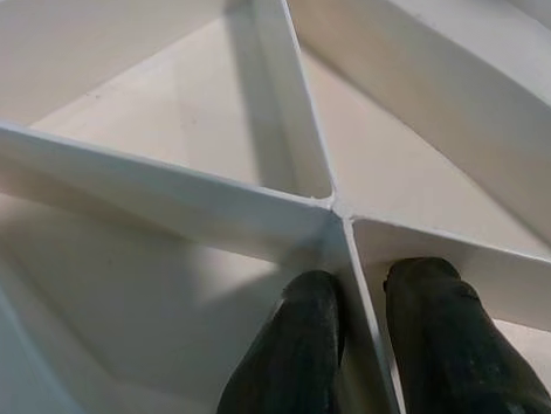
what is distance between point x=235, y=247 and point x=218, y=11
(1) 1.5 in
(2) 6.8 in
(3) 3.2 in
(3)
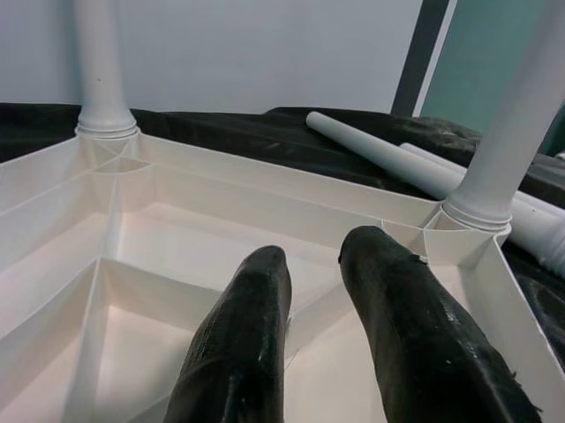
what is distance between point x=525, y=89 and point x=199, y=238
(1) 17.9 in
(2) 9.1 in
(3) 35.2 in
(2)
